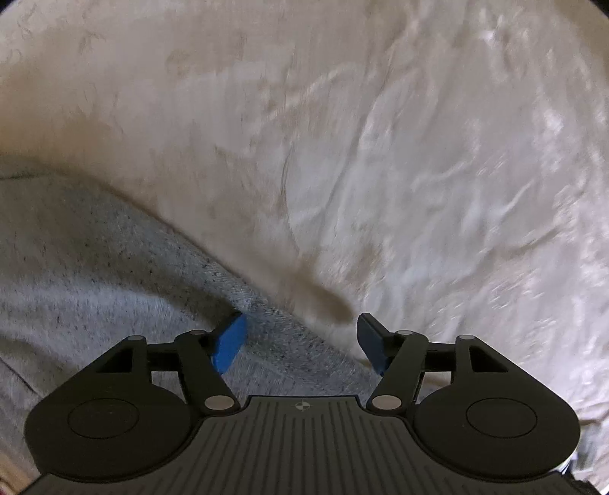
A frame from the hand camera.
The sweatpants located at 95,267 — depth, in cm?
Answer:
It's roughly 13.6 cm from the lens.
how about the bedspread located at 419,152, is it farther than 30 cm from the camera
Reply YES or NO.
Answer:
NO
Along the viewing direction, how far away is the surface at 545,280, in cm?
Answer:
Approximately 18.4 cm.
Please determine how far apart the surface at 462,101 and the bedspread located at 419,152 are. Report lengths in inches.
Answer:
It comes to 2.8 in.
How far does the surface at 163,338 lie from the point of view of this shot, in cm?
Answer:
14.0 cm or so.
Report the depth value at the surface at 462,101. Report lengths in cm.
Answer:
That's 17.5 cm.
